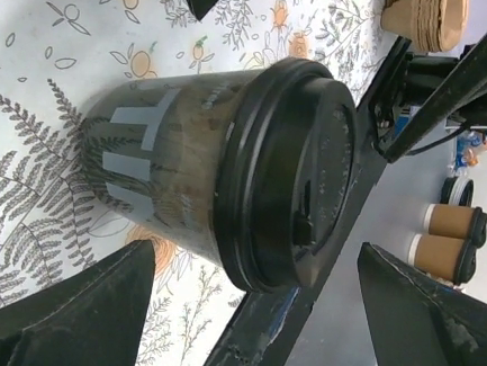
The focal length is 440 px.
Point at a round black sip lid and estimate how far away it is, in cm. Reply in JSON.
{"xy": [285, 175], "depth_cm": 13.5}
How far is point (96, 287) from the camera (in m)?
0.100
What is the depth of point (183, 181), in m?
0.148
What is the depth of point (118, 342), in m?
0.114
